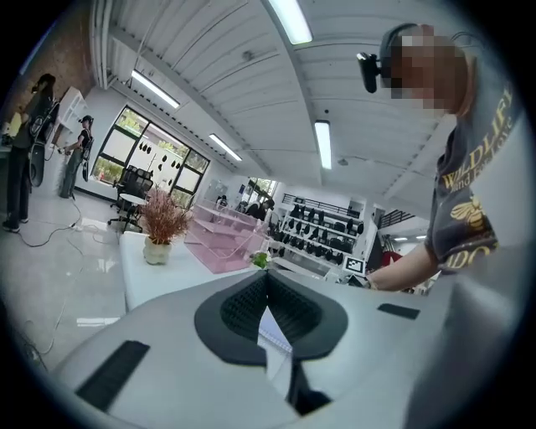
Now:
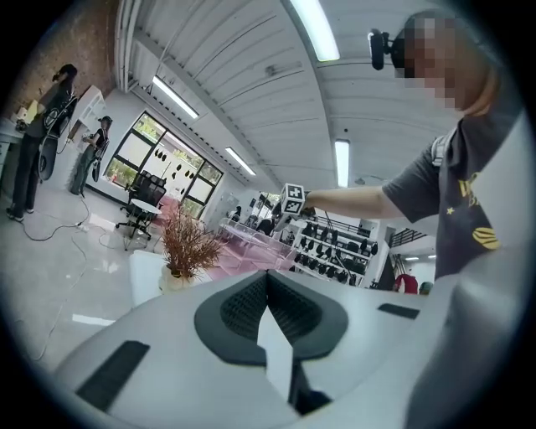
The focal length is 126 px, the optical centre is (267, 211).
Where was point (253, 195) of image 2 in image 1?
[242, 181]
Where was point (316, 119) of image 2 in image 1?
[297, 101]
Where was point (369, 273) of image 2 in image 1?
[357, 252]
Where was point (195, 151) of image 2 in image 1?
[180, 140]
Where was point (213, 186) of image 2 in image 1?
[200, 175]
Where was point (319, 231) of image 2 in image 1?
[306, 213]
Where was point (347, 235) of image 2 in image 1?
[333, 216]
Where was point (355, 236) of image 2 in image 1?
[342, 217]
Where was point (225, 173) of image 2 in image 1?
[212, 161]
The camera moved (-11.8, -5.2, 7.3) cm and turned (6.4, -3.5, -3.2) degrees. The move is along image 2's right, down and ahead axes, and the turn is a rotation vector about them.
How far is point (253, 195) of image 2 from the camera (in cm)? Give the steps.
Same point in image 1: (242, 181)
Lens distortion: small
Corrected for the turn = (242, 181) rotated by (-6.4, 3.5, 3.2) degrees = (252, 195)
Disparity in x = 252 − 253 = -1 px, too small to triangulate
Depth by eye ≈ 550.4 cm
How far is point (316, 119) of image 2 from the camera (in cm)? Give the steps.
Same point in image 1: (297, 101)
Lens distortion: too large to triangulate
Depth by eye ≈ 159.9 cm
